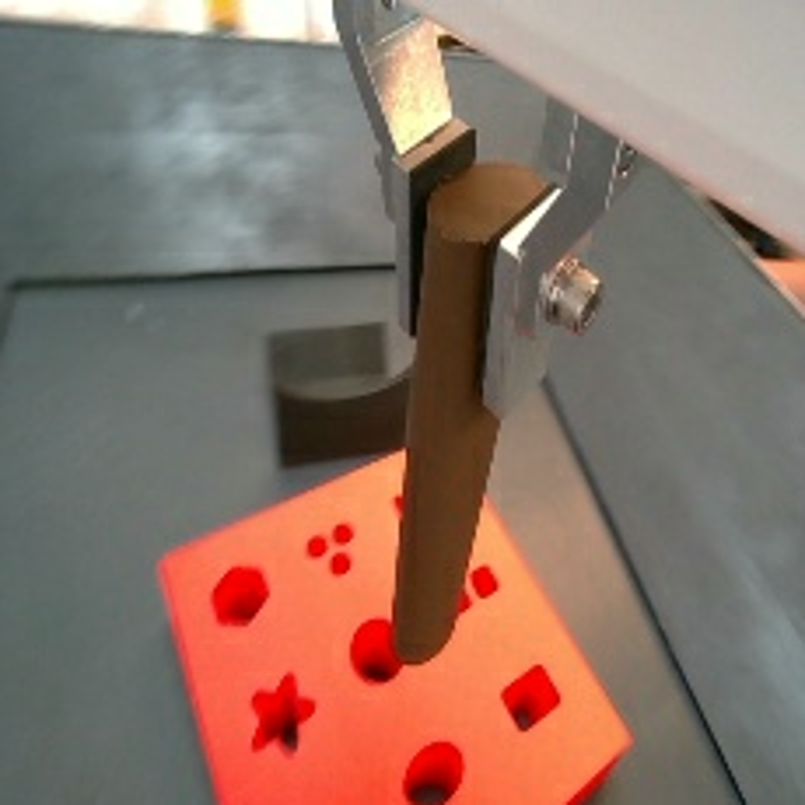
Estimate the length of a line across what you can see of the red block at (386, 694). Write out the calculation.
Physical size: about 22.8 cm
Edge pixels: (210, 770), (557, 621)
Size in pixels = sqrt((557 - 210)^2 + (770 - 621)^2) = 378 px
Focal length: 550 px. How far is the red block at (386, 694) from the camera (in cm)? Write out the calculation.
Distance from the camera = focal length * physical size / size in pixels = 550 * 22.8 / 378 = 33.2 cm
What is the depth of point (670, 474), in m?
0.484
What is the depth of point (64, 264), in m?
0.574
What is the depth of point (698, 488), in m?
0.465
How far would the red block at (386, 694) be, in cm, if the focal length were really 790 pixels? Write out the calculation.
Distance from the camera = focal length * physical size / size in pixels = 790 * 22.8 / 378 = 47.7 cm
